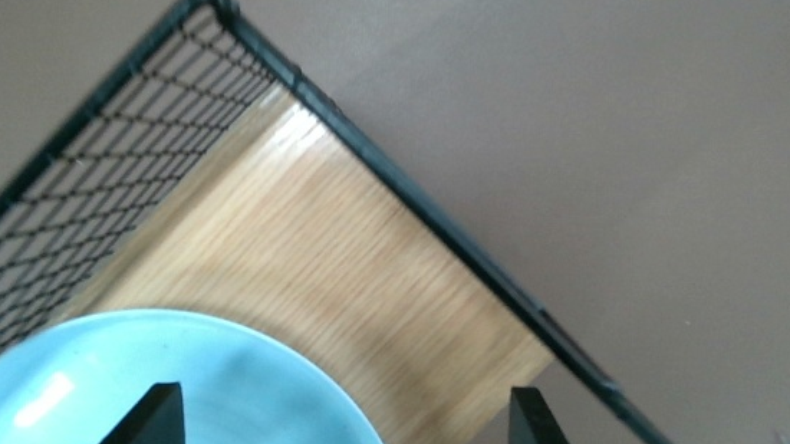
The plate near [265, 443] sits 7 cm from the gripper's fingertips.
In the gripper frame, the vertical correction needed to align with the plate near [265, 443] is 4 cm down.
